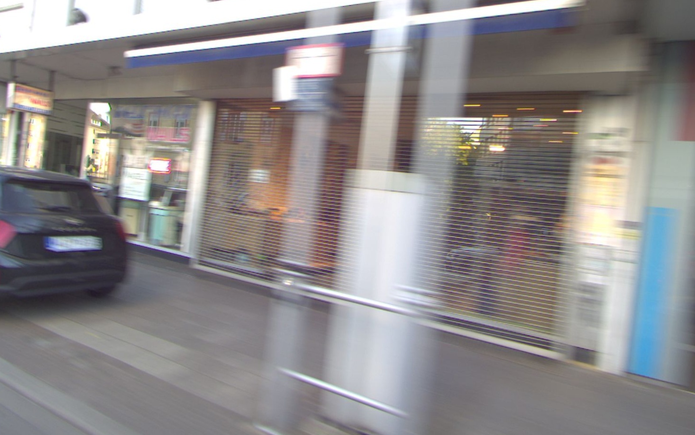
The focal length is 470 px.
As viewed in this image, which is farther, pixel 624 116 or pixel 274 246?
pixel 274 246

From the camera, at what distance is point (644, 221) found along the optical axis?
5.04 m

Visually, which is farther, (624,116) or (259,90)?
(259,90)

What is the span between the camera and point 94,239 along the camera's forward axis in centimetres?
490

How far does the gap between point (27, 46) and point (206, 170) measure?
12.2 feet

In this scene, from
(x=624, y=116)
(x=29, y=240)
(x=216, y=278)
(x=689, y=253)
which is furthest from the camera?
(x=216, y=278)

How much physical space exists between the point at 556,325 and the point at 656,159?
7.02ft

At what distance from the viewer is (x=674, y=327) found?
490 cm

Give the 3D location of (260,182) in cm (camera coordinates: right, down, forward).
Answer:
(-142, -54, 750)

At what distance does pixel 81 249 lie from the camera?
15.6 ft

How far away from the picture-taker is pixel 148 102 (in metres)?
9.14

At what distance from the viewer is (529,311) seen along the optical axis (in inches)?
238

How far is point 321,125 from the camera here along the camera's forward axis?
9.50ft

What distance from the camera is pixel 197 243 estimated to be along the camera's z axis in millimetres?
8037

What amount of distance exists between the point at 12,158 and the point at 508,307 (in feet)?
39.1

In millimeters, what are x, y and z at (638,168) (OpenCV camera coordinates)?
(3061, -503, 5090)

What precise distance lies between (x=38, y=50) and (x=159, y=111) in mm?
2149

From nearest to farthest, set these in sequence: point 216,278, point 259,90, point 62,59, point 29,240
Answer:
point 29,240 → point 259,90 → point 216,278 → point 62,59

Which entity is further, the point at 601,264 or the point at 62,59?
the point at 62,59

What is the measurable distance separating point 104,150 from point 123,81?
147 cm

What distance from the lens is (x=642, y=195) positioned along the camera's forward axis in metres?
5.09

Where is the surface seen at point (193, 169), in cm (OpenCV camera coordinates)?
(-280, -84, 831)

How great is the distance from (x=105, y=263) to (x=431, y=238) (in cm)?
384
